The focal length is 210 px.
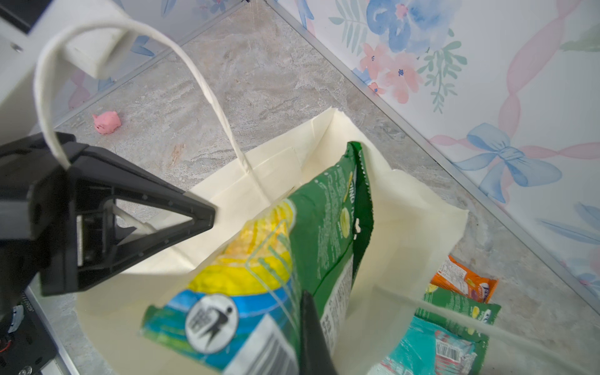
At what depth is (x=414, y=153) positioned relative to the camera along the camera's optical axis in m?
0.451

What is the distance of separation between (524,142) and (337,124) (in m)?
0.419

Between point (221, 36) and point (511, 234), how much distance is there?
0.744 m

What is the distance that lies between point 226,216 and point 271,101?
364 mm

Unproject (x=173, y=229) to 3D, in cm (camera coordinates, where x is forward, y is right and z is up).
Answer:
(14.3, -7.5, -2.7)

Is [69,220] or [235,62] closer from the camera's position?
[69,220]

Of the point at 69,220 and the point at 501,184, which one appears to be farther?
the point at 501,184

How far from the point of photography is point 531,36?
280 millimetres

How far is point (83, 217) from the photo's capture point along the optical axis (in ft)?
0.355

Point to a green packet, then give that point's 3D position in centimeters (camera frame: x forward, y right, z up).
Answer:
(260,253), at (6.6, -0.7, -2.0)

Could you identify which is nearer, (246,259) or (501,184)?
(246,259)

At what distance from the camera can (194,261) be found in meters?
0.161

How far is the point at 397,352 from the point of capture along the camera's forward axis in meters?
0.313

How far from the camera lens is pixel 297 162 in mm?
168

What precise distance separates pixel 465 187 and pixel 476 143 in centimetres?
8.8

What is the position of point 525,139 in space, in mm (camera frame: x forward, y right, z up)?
(351, 403, 74)

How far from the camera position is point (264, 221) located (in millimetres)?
74

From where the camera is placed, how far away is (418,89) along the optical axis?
42.7 centimetres
